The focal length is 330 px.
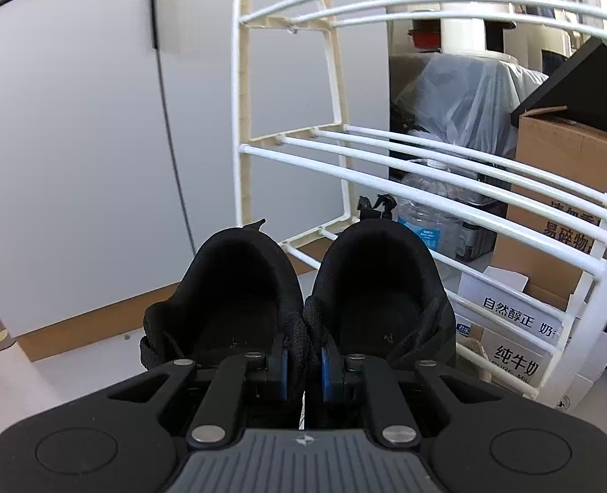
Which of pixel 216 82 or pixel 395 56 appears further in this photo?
pixel 395 56

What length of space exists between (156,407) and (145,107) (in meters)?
0.551

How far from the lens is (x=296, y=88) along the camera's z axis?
0.583 metres

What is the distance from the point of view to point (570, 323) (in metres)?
0.289

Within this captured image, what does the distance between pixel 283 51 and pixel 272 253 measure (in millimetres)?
516

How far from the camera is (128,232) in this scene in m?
0.547

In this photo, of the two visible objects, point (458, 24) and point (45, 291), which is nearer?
point (45, 291)

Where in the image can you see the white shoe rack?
[397, 159]

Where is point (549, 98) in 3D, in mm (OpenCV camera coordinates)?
(506, -314, 470)

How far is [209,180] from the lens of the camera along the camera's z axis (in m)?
0.586

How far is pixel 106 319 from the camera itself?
598mm

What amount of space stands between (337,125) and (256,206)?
0.830 ft

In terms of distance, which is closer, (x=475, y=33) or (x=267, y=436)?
(x=267, y=436)

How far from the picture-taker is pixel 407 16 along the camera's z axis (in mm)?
306

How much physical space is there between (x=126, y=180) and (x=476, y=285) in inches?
23.90

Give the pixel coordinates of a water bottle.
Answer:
(432,215)

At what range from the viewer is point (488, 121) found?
0.626 meters

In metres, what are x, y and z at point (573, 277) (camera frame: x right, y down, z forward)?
(0.512, 0.052, 0.452)

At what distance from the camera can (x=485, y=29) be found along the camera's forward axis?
593 millimetres
